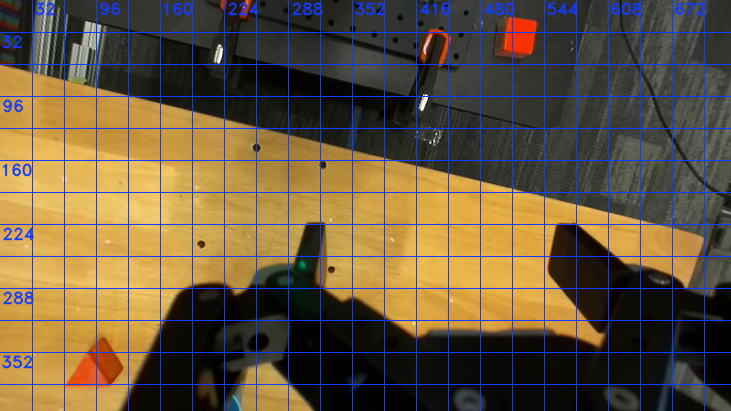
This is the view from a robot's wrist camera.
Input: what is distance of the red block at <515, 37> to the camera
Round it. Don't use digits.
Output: Fifty centimetres
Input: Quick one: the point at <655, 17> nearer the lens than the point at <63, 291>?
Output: Nope
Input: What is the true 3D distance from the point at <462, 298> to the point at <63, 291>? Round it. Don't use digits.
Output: Forty-nine centimetres
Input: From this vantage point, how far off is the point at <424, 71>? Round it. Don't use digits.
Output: Fifty centimetres
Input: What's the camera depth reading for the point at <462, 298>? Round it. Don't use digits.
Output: Fifty-six centimetres
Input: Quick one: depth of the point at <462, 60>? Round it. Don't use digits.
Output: Fifty-one centimetres
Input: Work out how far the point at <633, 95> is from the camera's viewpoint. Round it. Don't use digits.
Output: One hundred thirty-nine centimetres
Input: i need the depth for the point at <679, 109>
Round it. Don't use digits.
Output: One hundred forty-one centimetres
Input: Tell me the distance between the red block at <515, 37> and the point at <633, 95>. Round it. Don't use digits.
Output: One hundred fourteen centimetres
